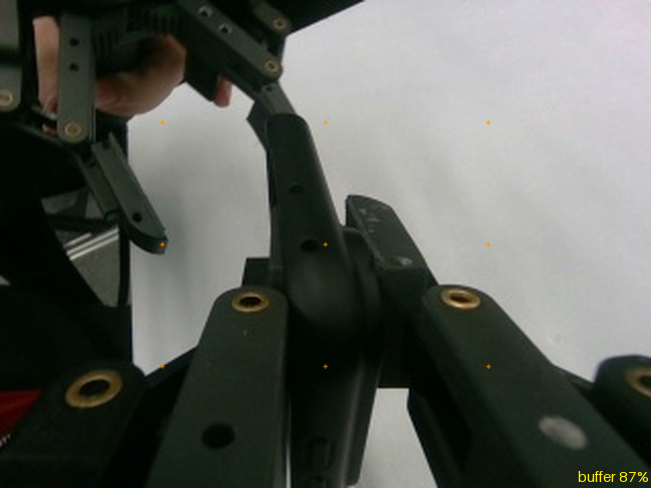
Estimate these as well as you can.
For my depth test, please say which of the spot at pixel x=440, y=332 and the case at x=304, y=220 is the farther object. The case at x=304, y=220
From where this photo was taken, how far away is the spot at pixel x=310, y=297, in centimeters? 7.5 cm
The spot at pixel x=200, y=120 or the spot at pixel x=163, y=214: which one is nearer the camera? The spot at pixel x=163, y=214
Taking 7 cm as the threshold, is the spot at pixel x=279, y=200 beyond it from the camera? Yep
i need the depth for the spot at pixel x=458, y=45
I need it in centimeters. 39.8 cm
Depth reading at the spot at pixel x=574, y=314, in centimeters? 24.1 cm
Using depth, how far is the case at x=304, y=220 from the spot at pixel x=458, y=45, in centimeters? 37.2 cm
